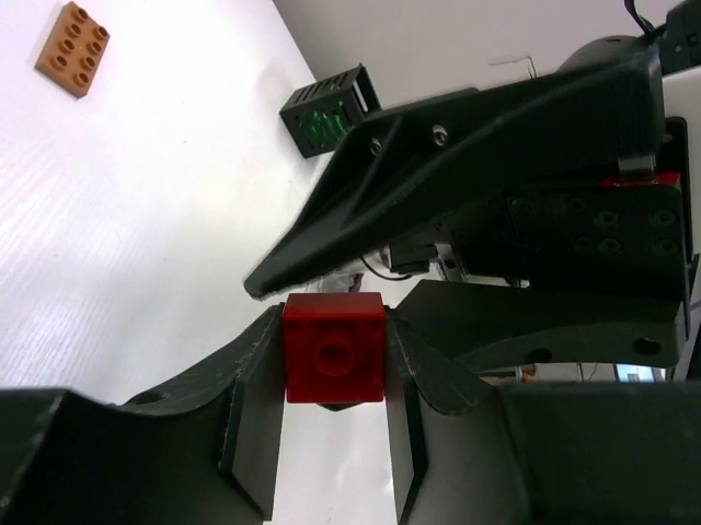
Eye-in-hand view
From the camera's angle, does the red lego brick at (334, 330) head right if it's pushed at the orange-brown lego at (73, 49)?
no
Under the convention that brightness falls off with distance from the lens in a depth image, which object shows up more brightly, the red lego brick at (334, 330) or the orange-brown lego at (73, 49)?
the red lego brick
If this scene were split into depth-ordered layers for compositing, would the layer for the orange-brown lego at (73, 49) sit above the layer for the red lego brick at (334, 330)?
no
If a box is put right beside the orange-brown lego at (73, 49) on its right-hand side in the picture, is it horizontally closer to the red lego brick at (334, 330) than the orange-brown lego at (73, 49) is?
yes
